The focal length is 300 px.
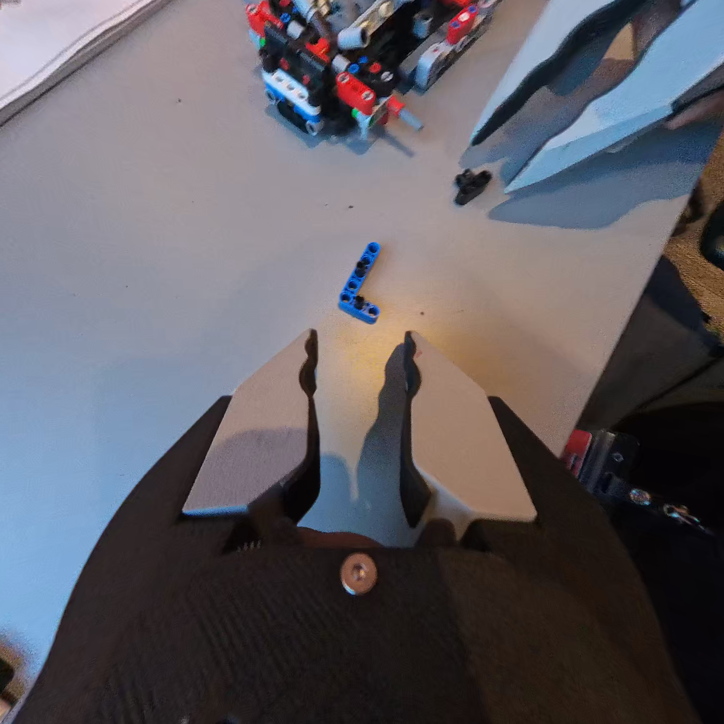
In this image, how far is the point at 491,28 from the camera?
0.203 meters

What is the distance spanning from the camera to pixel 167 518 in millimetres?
62

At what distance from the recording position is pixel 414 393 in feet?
0.328

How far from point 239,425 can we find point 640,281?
9.04 inches

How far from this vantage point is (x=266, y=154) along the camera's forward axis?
0.592 ft

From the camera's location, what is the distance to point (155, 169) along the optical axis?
17.5cm

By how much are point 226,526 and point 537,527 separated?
62mm

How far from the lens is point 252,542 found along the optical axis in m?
0.066

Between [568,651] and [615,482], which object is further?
[615,482]

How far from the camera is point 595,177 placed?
189 mm

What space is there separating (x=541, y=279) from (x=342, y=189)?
0.128 meters

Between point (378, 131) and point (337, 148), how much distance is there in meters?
0.028

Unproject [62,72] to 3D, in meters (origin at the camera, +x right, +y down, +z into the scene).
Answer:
(-0.177, -0.171, 0.179)

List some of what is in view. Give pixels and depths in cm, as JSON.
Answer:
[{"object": "part-built model", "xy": [341, 66], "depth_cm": 16.0}, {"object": "blue L-beam", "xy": [358, 284], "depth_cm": 16.3}, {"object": "grey table", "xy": [137, 274], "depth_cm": 16.5}, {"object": "small black connector", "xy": [470, 184], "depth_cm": 17.6}, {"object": "white booklet", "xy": [59, 43], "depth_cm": 17.8}]

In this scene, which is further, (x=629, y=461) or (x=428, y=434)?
(x=629, y=461)

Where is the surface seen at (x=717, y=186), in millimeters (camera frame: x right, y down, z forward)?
(1166, -574, 996)

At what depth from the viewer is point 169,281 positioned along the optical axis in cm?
16.5

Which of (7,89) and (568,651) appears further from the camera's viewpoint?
(7,89)
